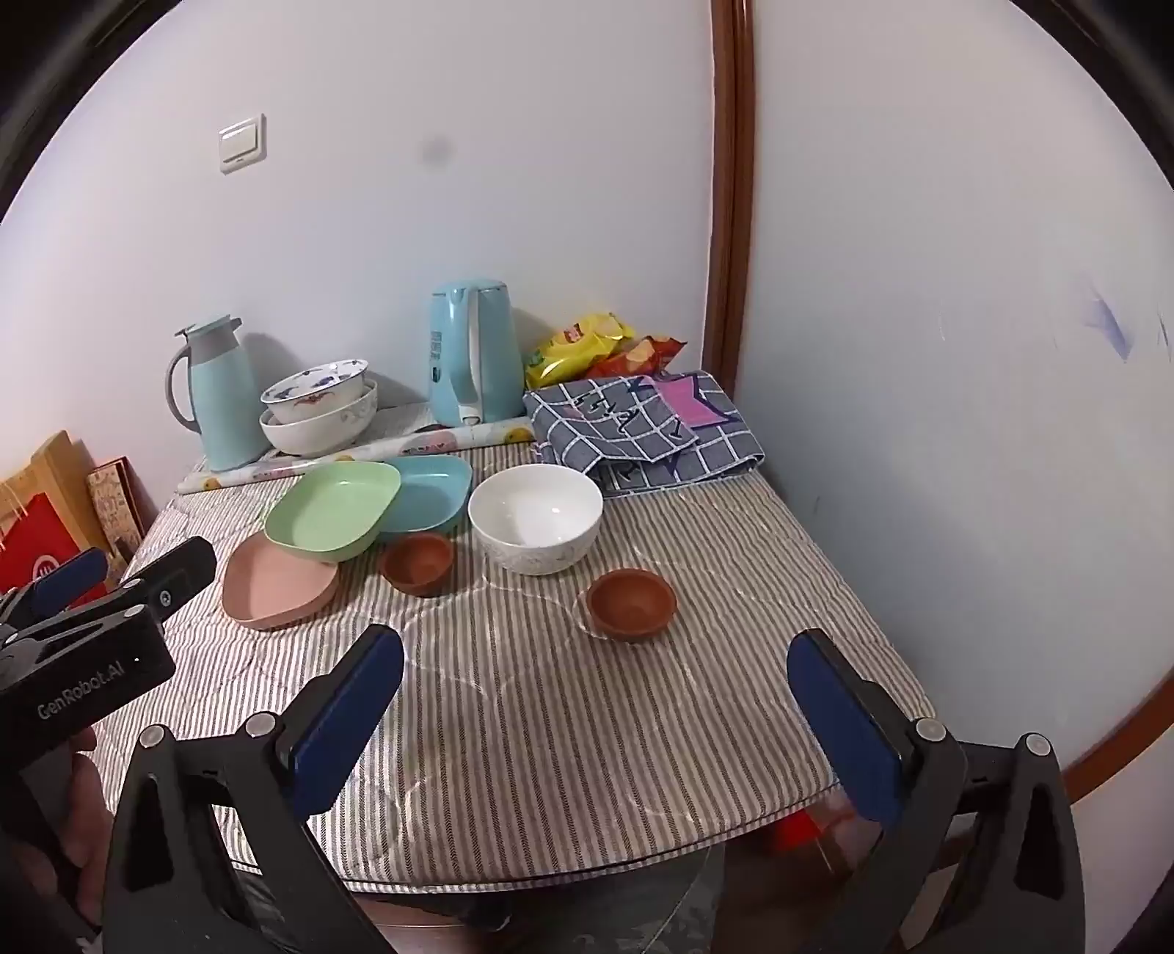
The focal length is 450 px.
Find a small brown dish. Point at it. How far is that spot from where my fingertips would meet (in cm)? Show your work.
Where the fingertips would meet: at (600, 625), depth ≈ 12.9 cm
Small brown dish: at (633, 604), depth ≈ 38.0 cm
Forward = object depth − fingertip depth = 38.0 − 12.9 = 25.1 cm
Right of the fingertips ≈ 3.1 cm
Down from the fingertips ≈ 5.2 cm
Total distance = √(forward² + right² + down²) = √(25.1² + 3.1² + 5.2²) = 25.8 cm
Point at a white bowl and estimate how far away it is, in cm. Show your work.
Position in the image: (532, 514)
Edge pixels: (469, 519), (599, 519)
Size in the image = 599 − 469 = 130 px
Actual size ≈ 11.9 cm
Depth = focal length × actual size / size in the image = 450 × 11.9 / 130 = 41.2 cm
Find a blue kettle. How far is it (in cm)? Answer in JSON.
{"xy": [478, 382], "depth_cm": 58.5}
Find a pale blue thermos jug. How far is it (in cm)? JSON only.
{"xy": [221, 385], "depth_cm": 49.5}
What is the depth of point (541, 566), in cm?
38.4
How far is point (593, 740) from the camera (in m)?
0.290
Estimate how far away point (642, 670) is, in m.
0.339
